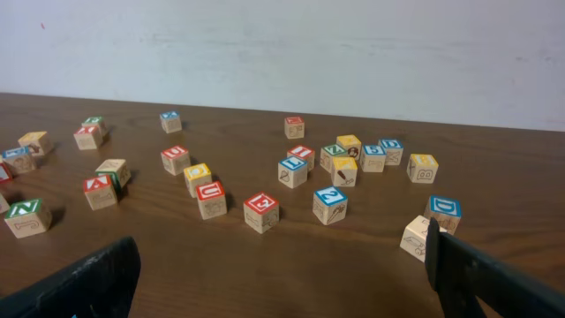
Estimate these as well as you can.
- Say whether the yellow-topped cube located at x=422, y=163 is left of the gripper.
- No.
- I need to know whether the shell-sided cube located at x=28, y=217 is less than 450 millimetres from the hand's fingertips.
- Yes.
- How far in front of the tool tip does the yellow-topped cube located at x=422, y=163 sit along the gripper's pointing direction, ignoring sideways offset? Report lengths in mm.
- About 288 millimetres.
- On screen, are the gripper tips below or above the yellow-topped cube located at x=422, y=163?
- Below.
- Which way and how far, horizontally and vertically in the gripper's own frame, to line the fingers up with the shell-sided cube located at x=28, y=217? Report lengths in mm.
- 277 millimetres to the left, then 118 millimetres down.
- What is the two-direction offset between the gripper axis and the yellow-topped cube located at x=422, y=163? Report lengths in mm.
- 197 millimetres to the right, then 102 millimetres down.
